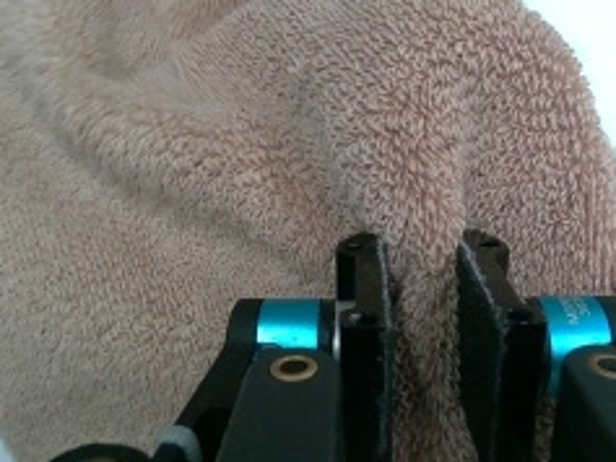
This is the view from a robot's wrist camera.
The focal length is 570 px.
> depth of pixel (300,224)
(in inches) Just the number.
5.2
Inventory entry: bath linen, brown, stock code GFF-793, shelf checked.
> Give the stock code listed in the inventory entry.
The stock code is GFF-793.
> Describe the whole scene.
A soft, looped brown towel fills most of the view, with gentle folds and a ridge running down between two black gripper fingers. The gripper has metallic blue parts and brass-coloured rings at its joints. A bright, pale background shows at the upper right.
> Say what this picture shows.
A black robotic gripper with shiny blue parts has its two fingers on either side of a fold in a brownish-pink terry cloth towel.
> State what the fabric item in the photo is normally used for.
Drying things off
